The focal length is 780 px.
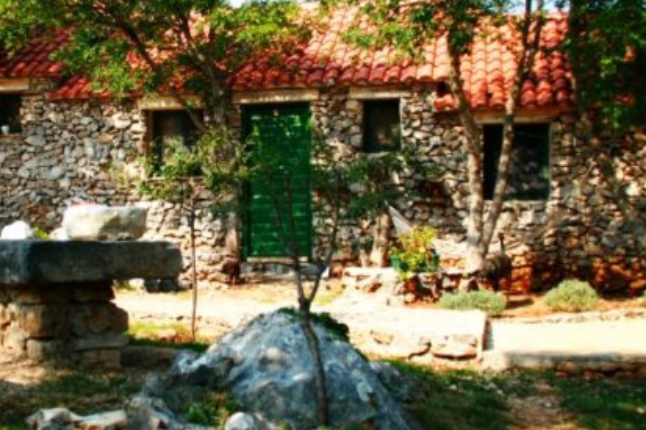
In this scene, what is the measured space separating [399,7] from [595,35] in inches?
99.1

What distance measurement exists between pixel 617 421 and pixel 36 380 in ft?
11.6

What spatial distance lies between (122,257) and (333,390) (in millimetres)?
1779

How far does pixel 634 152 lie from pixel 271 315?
8802 millimetres

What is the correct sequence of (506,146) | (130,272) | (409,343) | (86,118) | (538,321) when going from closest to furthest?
(130,272) < (409,343) < (538,321) < (506,146) < (86,118)

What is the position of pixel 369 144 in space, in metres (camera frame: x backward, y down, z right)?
(-12.85, -1.14, 0.74)

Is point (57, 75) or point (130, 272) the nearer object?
point (130, 272)

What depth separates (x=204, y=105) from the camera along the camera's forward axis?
12.6 meters

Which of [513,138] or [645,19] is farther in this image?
[513,138]

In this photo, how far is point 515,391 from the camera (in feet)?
19.1

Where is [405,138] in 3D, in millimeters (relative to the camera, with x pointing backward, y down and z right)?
(-12185, -1174, 1248)

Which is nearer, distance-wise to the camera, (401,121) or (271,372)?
(271,372)

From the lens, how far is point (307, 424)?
3.87 metres

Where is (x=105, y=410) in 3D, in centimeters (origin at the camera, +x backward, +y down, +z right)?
(-422, 109, -121)

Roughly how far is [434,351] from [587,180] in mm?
6139

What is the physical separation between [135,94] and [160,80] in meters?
1.22

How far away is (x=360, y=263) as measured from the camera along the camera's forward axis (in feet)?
40.7

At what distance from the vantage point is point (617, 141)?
12.0 m

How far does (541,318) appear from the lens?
30.0 feet

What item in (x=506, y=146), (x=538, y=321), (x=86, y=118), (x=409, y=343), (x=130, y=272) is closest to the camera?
(x=130, y=272)

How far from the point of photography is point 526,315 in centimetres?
951

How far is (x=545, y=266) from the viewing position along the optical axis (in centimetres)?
1207

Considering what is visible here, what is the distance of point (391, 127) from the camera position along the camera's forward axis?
502 inches
